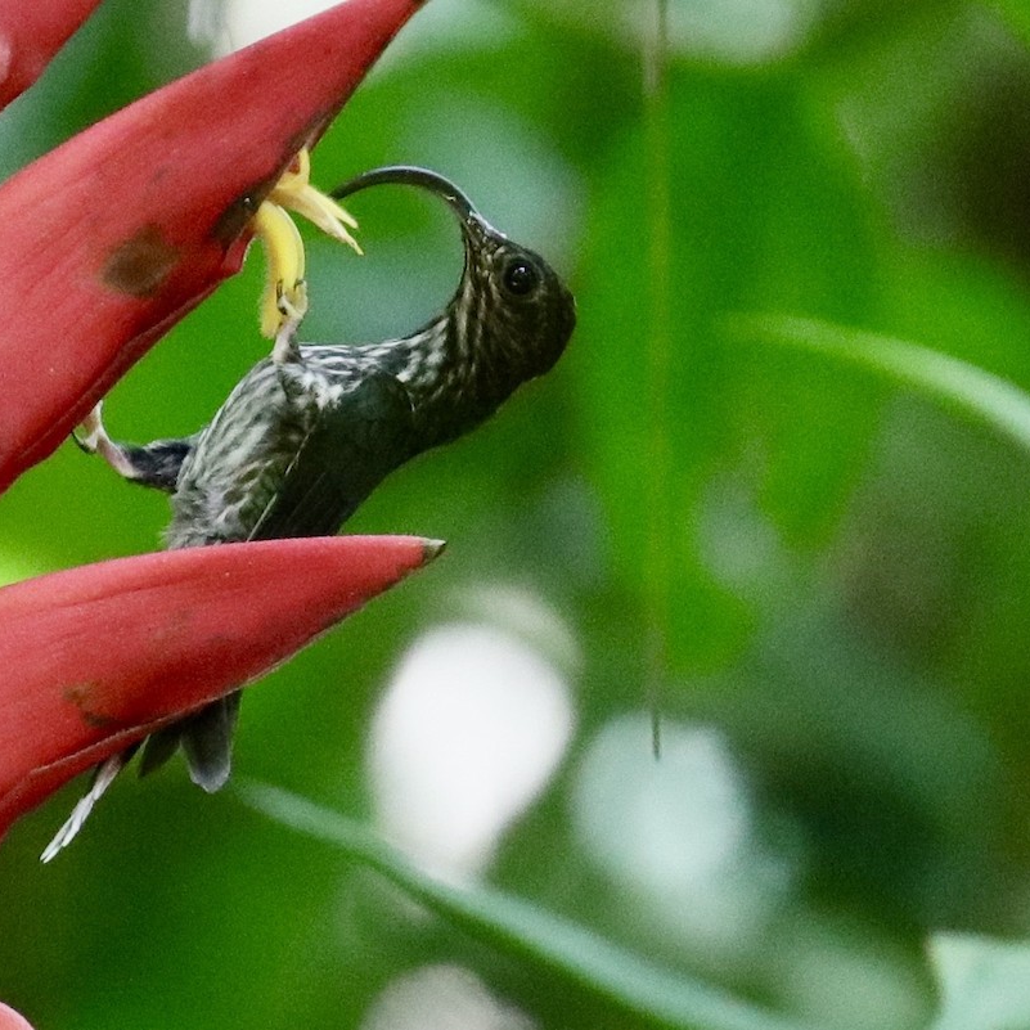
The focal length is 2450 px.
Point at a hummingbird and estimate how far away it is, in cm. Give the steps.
Location: (340, 431)
Edge pixels: (43, 857), (505, 239)
Size in the image = √((505 - 43)² + (857 - 239)²) = 772 px
Real size ≈ 11.1 cm
Distance = focal length · real size / size in the image = 2450 · 11.1 / 772 = 35.2 cm
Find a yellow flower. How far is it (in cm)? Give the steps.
Location: (292, 244)
Edge pixels: (273, 337), (309, 152)
Size in the image = √((309 - 273)² + (337 - 152)²) = 188 px
Real size ≈ 2.6 cm
Distance = focal length · real size / size in the image = 2450 · 2.6 / 188 = 33.9 cm
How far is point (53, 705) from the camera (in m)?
0.296
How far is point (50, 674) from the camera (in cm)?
29.6
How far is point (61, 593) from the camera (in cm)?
29.7
